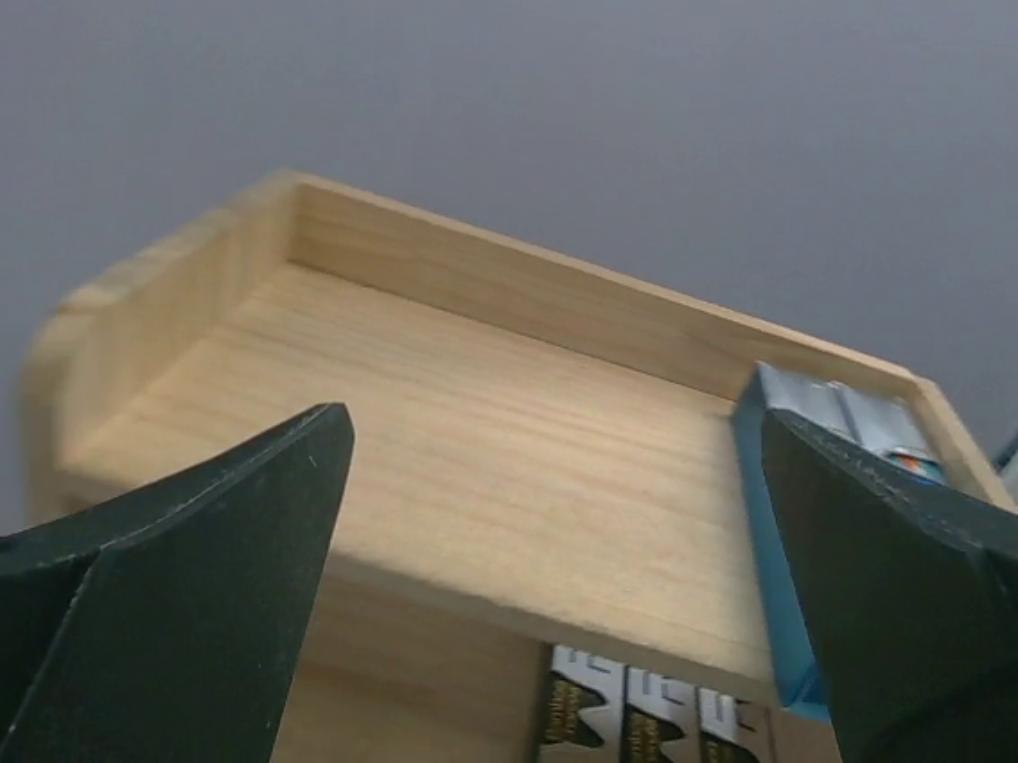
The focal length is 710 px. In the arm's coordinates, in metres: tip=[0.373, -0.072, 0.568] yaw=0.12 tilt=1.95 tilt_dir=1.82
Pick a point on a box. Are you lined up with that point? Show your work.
Box: pixel (659, 727)
Where the gripper would land, going straight down: (428, 757)
Error right in the picture ≈ 0.153 m
Error up in the picture ≈ 0.143 m
Picture right, in the arm's axes = (cos(yaw), sin(yaw)) = (cos(0.12), sin(0.12)) = (0.993, 0.120)
Picture up, in the arm's axes = (-sin(yaw), cos(yaw)) = (-0.120, 0.993)
Move = error right × picture right + error up × picture up = 0.153 × (0.993, 0.120) + 0.143 × (-0.120, 0.993) = (0.135, 0.160) m
Target = tip + move = (0.373, -0.072) + (0.135, 0.160) = (0.508, 0.088) m
Distance to move = √(0.135² + 0.160²) = 0.209 m
Lined up (within 0.02 m)? 0.209 ≥ 0.02, so no
